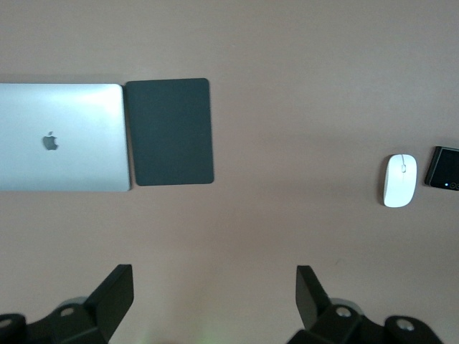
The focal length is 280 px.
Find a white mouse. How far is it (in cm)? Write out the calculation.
Location: (402, 168)
Endpoints: (397, 206), (404, 154)
Span in pixels = √((404 - 397)² + (206 - 154)²) = 52 px
True span ≈ 10.9 cm
Depth = focal length · true span / span in pixels = 280 · 10.9 / 52 = 58.7 cm
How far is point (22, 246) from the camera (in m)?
0.603
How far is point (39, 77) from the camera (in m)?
0.524
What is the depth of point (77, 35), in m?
0.508
